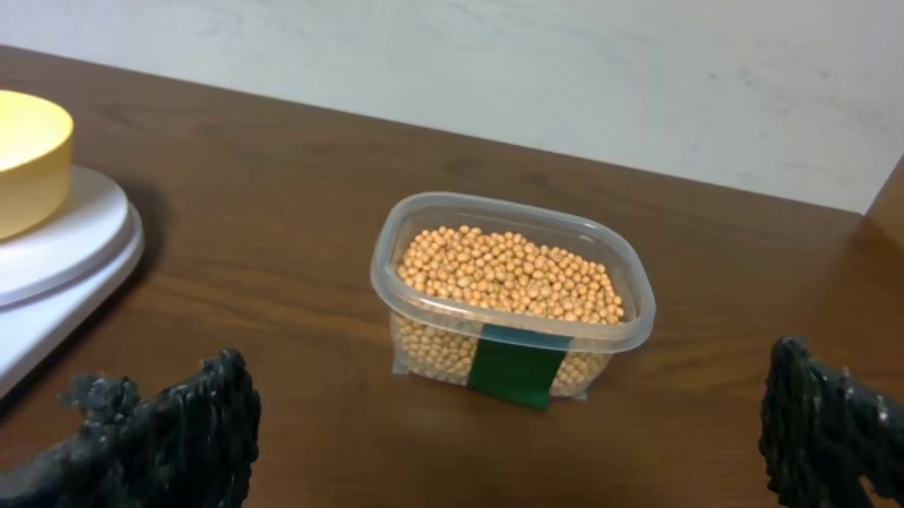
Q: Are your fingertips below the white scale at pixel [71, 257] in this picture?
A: yes
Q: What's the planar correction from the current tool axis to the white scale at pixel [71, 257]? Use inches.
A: left by 9.1, down by 2.4
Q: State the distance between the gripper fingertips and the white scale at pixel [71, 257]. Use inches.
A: 11.5
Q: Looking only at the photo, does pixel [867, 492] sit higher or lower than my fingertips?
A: lower
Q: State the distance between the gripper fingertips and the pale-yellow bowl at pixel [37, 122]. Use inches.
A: 14.1
